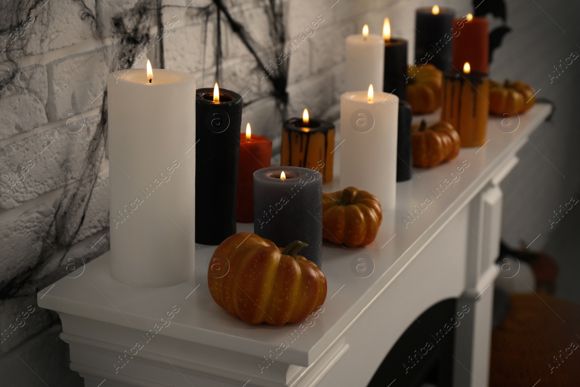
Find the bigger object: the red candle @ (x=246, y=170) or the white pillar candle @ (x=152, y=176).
The white pillar candle.
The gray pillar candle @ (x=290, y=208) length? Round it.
10 cm.
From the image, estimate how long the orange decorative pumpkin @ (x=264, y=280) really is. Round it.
10 cm.
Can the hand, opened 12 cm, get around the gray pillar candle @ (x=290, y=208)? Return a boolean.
True
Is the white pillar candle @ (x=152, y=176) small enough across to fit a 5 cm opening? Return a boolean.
False
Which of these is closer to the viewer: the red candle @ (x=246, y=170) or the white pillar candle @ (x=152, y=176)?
The white pillar candle.
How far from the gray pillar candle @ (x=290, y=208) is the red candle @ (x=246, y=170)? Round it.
13 cm.
